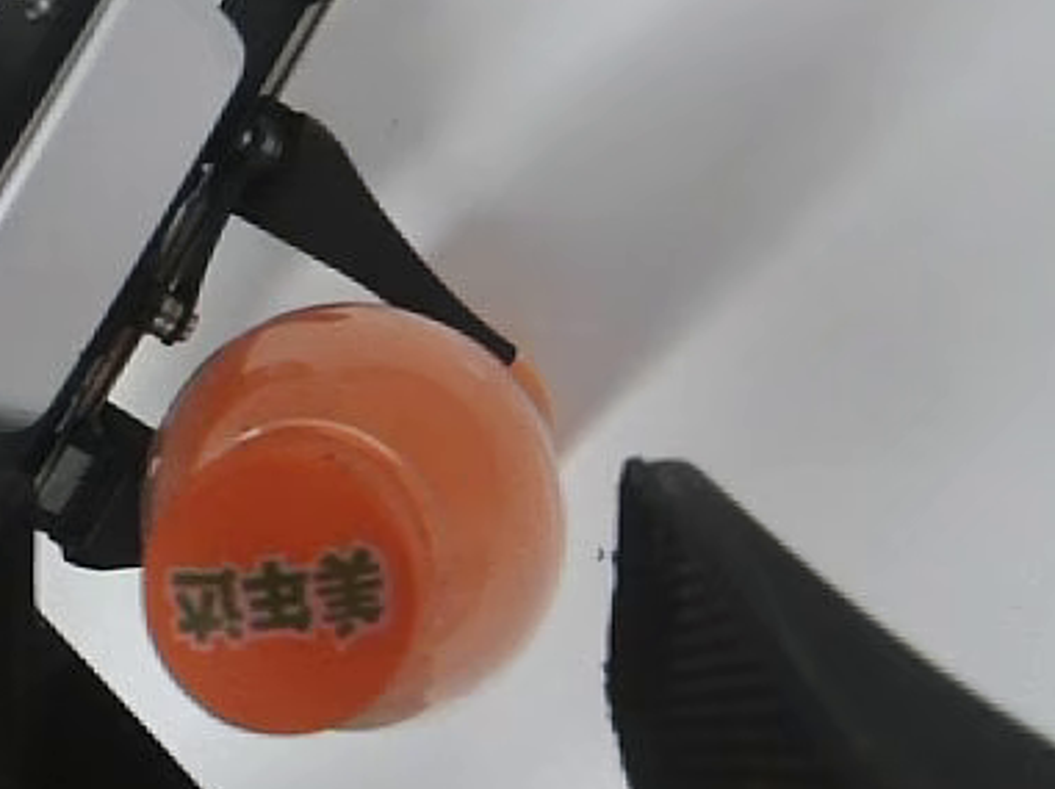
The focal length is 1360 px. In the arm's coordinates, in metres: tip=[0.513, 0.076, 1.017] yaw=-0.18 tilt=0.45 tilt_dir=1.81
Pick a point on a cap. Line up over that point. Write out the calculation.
Cap: pixel (281, 604)
Where the gripper would land: (352, 542)
Offset right in the picture ≈ -0.007 m
Offset up in the picture ≈ -0.006 m
Picture right, in the arm's axes = (cos(yaw), sin(yaw)) = (cos(-0.18), sin(-0.18)) = (0.984, -0.179)
Picture up, in the arm's axes = (-sin(yaw), cos(yaw)) = (0.179, 0.984)
Move = offset right × picture right + offset up × picture up = -0.007 × (0.984, -0.179) + (-0.006) × (0.179, 0.984) = (-0.008, -0.005) m
New position = tip + move = (0.513, 0.076) + (-0.008, -0.005) = (0.505, 0.071) m
Distance to move = √((-0.008)² + (-0.005)²) = 0.009 m
Lined up before moving (within 0.02 m)? 0.009 < 0.02, so yes
